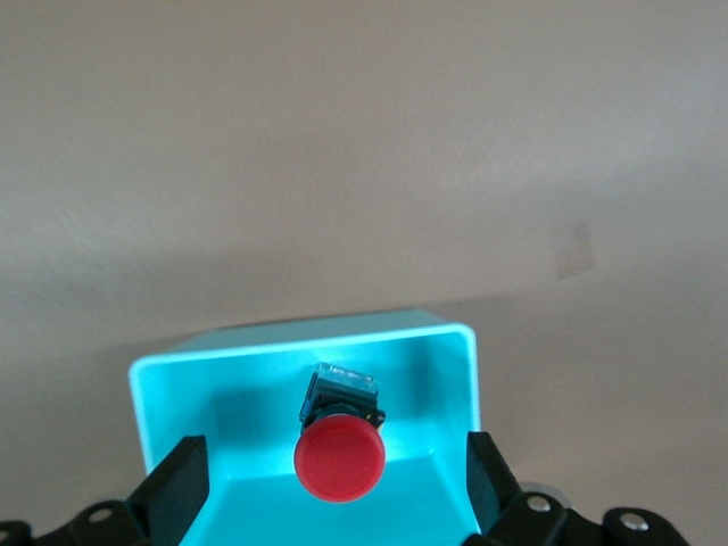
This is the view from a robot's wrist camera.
shallower of the spot at column 361, row 190 and the cyan box at column 296, row 347: the cyan box at column 296, row 347
nearer of the red button at column 338, row 460 and the spot at column 432, row 200: the red button at column 338, row 460
farther target (the spot at column 518, row 503, the spot at column 516, row 115): the spot at column 516, row 115
the spot at column 542, row 461 distance to camera: 11 inches
sensor-to-spot at column 419, row 225 distance: 10 inches
the spot at column 581, row 501 depth value: 11 inches
Euclidean distance the red button at column 338, row 460 to the cyan box at column 296, row 347: 2 inches
